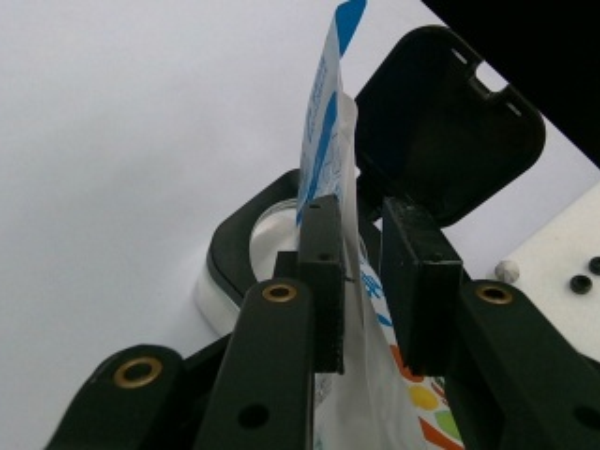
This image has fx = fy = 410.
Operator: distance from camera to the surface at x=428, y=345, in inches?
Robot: 3.2 inches
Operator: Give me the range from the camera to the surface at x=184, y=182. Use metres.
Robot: 0.267 metres
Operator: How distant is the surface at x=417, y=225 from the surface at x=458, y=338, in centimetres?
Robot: 2.7 centimetres
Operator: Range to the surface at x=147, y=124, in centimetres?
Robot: 27.5 centimetres
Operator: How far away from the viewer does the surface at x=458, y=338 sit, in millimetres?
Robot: 76 millimetres
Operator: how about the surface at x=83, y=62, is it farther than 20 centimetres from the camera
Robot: yep
